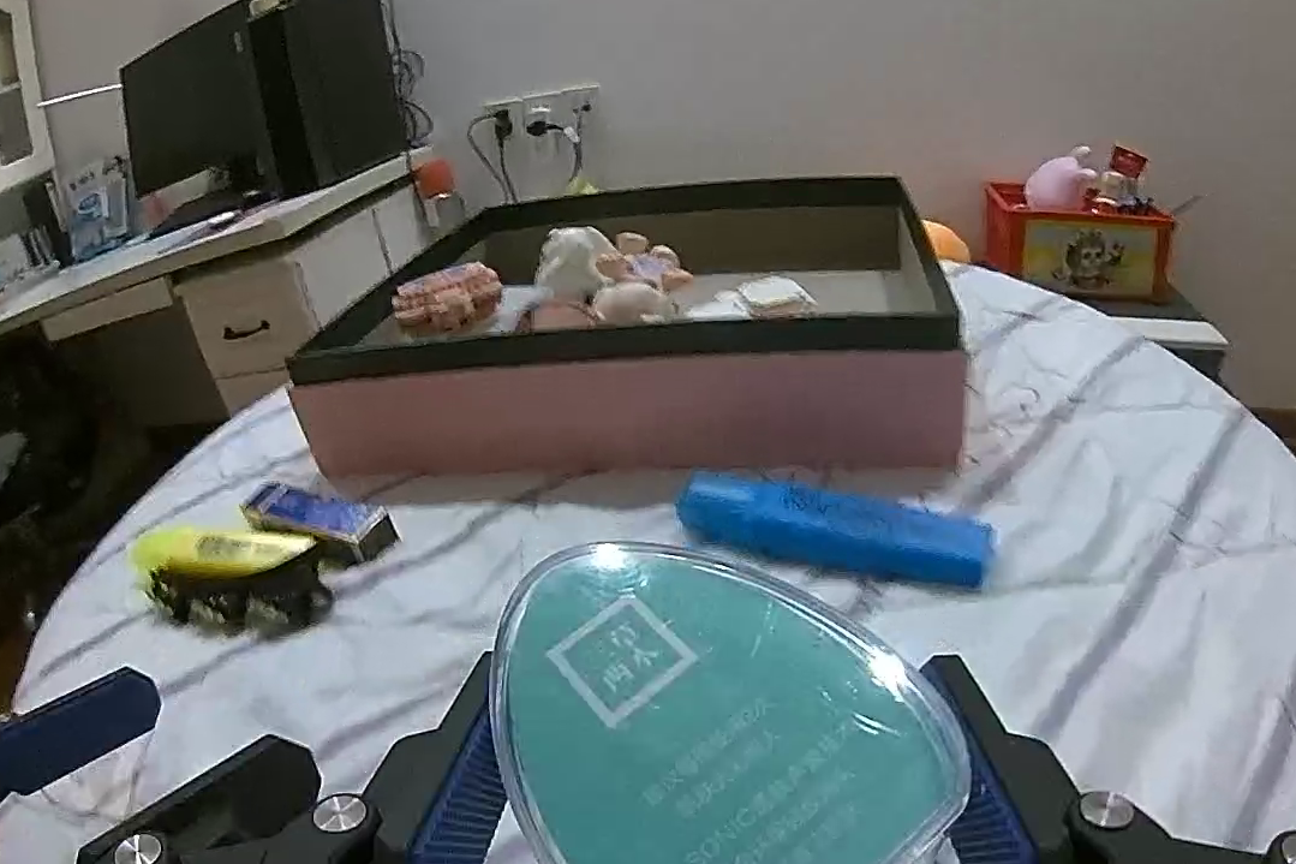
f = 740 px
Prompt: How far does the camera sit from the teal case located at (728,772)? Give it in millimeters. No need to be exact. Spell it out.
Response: Eighty-six millimetres.

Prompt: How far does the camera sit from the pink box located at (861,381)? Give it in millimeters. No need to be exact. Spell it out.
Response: Two hundred fifty-one millimetres.

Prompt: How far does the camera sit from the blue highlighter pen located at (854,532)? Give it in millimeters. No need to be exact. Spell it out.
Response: Two hundred eighteen millimetres.

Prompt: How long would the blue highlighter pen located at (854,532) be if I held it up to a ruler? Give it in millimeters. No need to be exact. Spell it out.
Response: One hundred two millimetres.

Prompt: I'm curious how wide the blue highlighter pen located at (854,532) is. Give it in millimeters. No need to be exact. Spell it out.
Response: Twenty-four millimetres.

